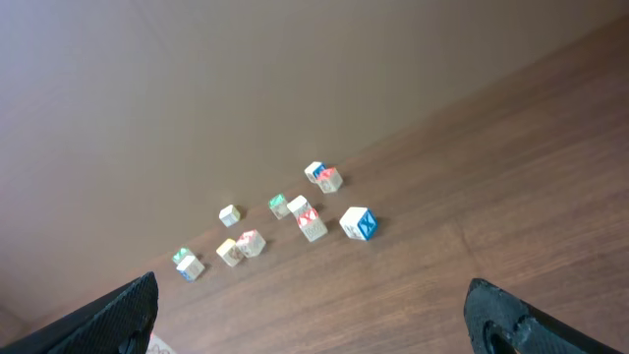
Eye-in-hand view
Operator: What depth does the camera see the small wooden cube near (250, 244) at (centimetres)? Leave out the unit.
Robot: 51.6
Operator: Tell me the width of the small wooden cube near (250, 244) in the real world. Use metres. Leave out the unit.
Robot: 0.042
